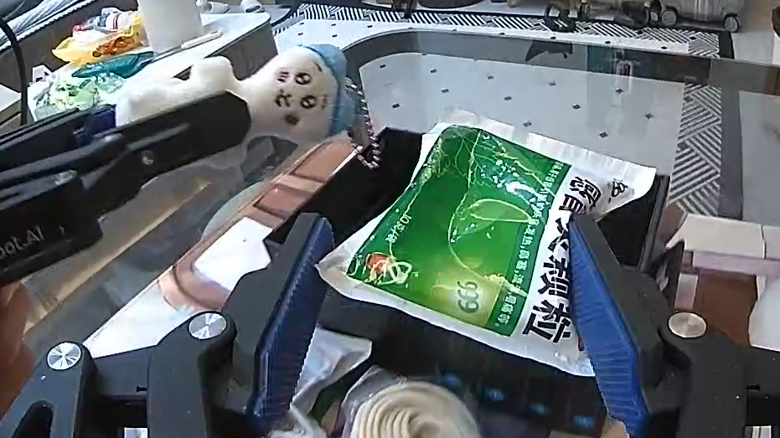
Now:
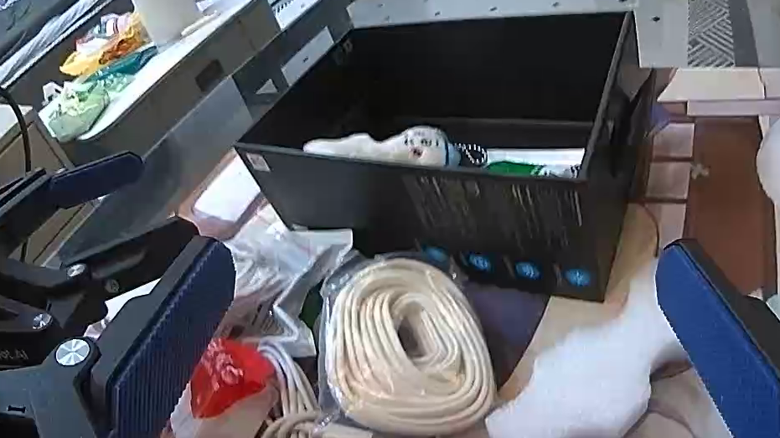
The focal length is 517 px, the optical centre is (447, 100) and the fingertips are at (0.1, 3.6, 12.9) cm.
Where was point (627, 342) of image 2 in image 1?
out of view
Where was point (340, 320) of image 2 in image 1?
[362, 433]
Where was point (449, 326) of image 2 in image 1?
out of view
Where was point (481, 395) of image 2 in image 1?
out of view
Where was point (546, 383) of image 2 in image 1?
out of view
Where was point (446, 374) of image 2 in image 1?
out of view
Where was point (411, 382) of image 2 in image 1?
out of view
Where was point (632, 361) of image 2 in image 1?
out of view
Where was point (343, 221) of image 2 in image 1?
[364, 332]
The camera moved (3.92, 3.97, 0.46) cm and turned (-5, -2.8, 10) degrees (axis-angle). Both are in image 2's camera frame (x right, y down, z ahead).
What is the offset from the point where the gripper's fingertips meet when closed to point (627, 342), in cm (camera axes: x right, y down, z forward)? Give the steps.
In image 1: out of view, so can't triangulate
Depth ≈ 15.2 cm
Right of the camera ≈ 6.0 cm
Down from the camera ≈ 8.1 cm
Offset = (right, down, depth) - fingertips = (6.0, 8.1, 15.2) - (0.1, 3.6, 12.9) = (5.9, 4.5, 2.3) cm
If I closed now, would that point be between the fingertips? no
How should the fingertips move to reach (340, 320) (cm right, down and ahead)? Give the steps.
In image 1: (362, 433)
Lens distortion: noticeable, but triangulation still works here
With the camera's turn undone = (362, 433) rotated by (5, 2.8, -10) degrees = (443, 378)
Shift in x = 443 - 340 = 103 px
Pixels from centre = 443 - 447 = -4 px
Depth = (focal length × move right - pixels from centre × move ahead) / shift = (517 × 3.92 - (-4) × 0.46) / 103 = (2026.64 - (-1.84)) / 103 = 2028.48 / 103 = 19.7 cm
Right of the camera ≈ -4.4 cm
Down from the camera ≈ 9.1 cm
Offset = (right, down, depth) - fingertips = (-4.4, 9.1, 19.7) - (0.1, 3.6, 12.9) = (-4.5, 5.5, 6.8) cm
If I closed now, would that point be between the fingertips? no
